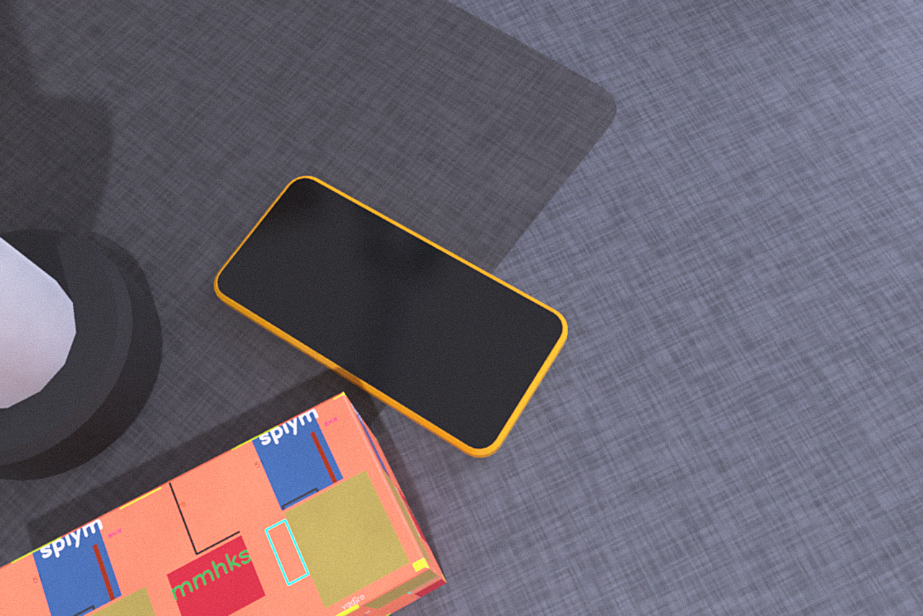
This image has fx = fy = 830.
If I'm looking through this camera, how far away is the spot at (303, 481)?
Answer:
256 millimeters
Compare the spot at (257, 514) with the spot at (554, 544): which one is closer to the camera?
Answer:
The spot at (257, 514)
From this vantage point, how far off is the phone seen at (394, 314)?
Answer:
341 millimeters
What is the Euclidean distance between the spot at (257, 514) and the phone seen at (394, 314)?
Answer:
112 millimeters
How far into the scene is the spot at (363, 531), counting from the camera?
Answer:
249 millimeters
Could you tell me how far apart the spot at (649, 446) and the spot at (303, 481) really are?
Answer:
139 millimeters
